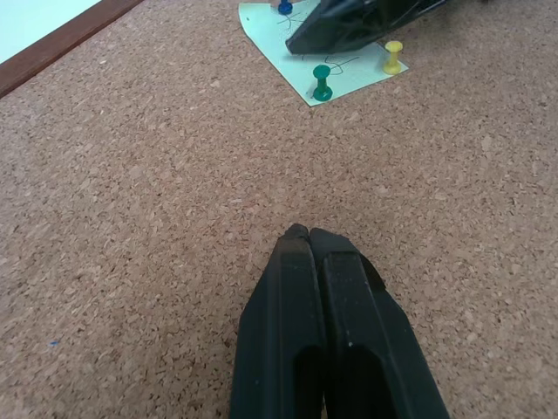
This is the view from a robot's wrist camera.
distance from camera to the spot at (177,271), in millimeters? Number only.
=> 104
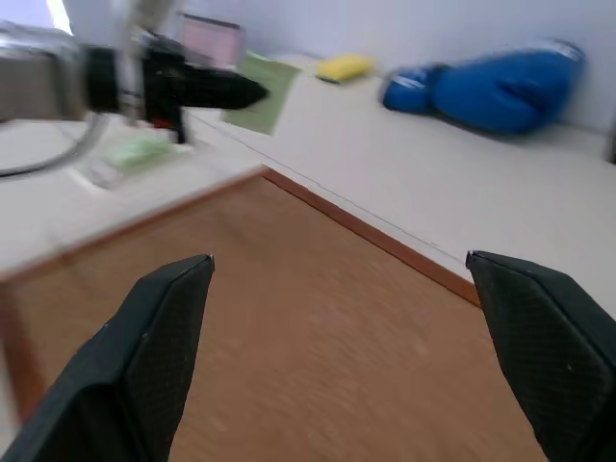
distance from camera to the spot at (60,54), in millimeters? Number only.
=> 251
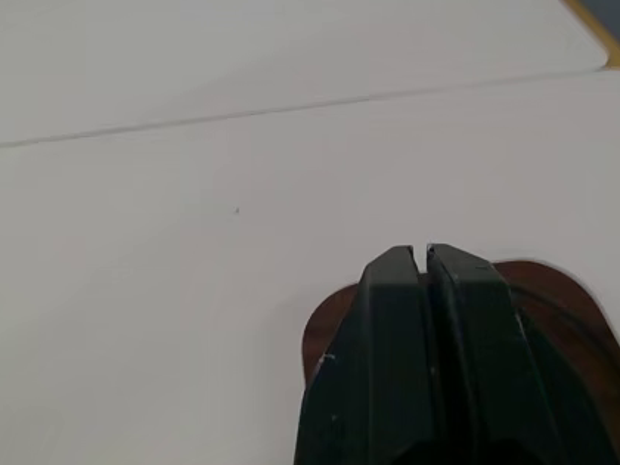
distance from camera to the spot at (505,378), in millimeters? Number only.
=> 62
